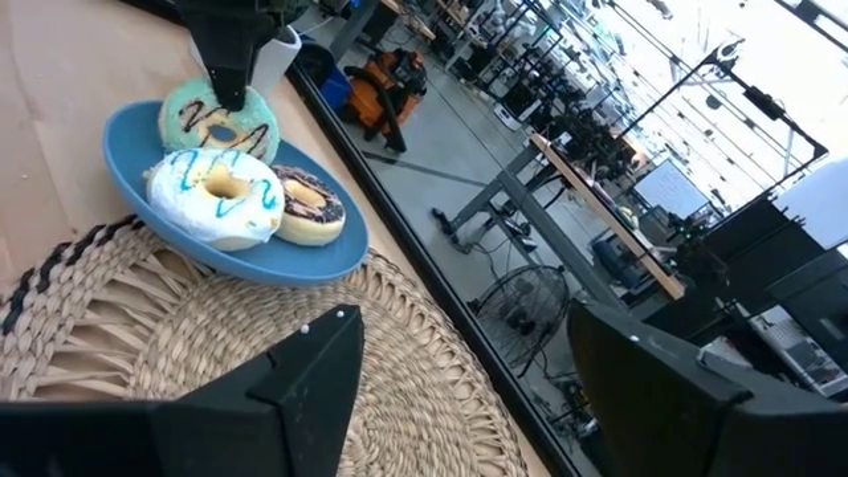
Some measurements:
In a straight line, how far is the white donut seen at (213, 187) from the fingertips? The fingertips are 23.1 centimetres from the white donut seen at (213, 187).
